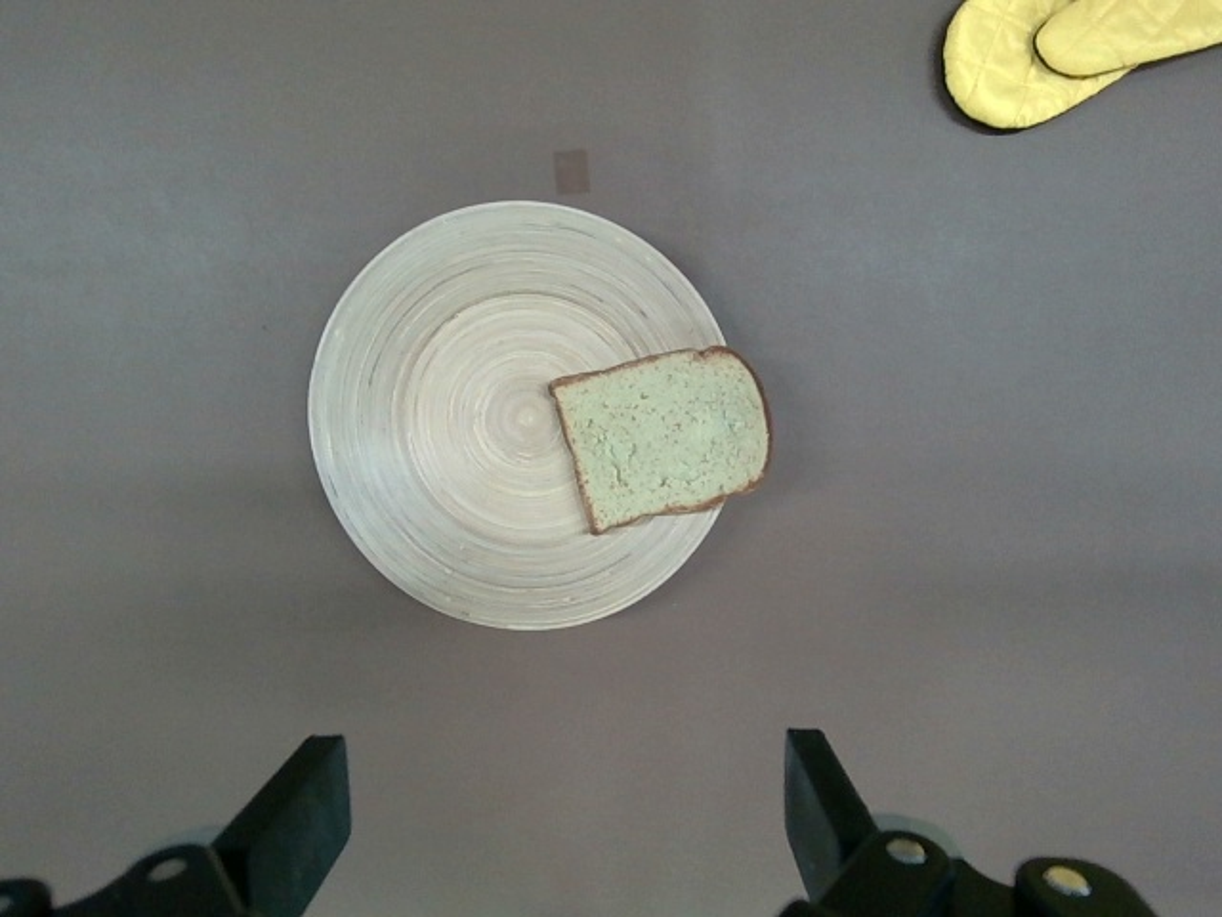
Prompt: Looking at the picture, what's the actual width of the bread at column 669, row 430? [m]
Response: 0.139 m

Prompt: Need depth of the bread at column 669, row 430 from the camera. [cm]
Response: 50.9 cm

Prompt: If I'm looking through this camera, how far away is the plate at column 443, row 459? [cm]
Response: 55.0 cm

